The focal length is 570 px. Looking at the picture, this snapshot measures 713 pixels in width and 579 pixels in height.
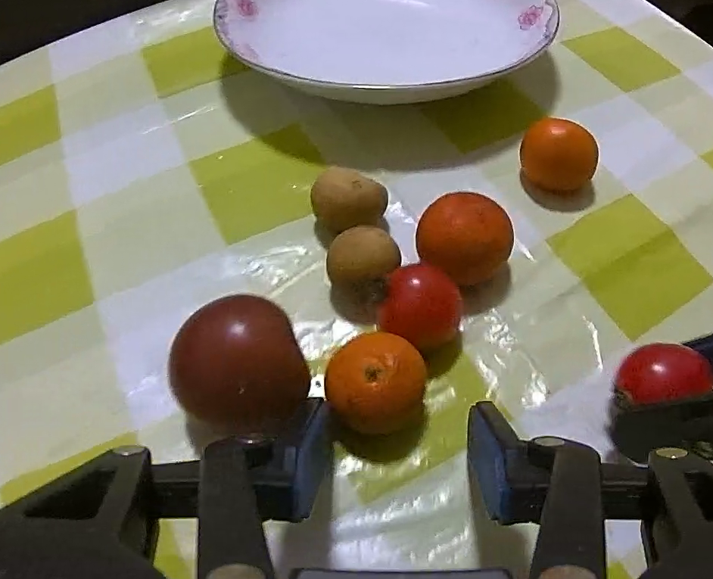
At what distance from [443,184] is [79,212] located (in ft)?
0.528

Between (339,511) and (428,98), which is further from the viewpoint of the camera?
(428,98)

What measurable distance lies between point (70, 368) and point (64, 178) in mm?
104

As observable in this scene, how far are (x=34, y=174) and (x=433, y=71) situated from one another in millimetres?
208

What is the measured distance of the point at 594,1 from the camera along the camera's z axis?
0.327 meters

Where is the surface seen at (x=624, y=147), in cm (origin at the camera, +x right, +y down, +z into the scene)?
(13.0, -7.0, 24.6)

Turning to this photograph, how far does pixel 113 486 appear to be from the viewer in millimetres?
81

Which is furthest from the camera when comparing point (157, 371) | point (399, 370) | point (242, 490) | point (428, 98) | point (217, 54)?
point (217, 54)

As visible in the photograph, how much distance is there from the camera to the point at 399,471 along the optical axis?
164 millimetres

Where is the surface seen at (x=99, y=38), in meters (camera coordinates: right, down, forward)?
(-0.164, -0.155, 0.302)

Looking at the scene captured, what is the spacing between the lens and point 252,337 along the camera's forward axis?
0.502 ft

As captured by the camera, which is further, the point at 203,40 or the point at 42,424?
the point at 203,40

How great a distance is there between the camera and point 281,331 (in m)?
0.158

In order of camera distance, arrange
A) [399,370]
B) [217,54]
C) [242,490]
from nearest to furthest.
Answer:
[242,490]
[399,370]
[217,54]

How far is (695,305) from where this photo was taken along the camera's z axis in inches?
7.64

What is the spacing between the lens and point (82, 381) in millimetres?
181

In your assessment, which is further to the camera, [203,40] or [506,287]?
[203,40]

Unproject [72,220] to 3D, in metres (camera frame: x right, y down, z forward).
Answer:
(-0.126, -0.030, 0.224)

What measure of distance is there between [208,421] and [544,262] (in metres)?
0.137

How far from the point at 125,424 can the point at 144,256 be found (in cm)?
7.1

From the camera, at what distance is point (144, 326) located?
0.195 metres

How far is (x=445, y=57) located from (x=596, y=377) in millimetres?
187

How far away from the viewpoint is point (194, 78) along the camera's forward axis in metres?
0.282
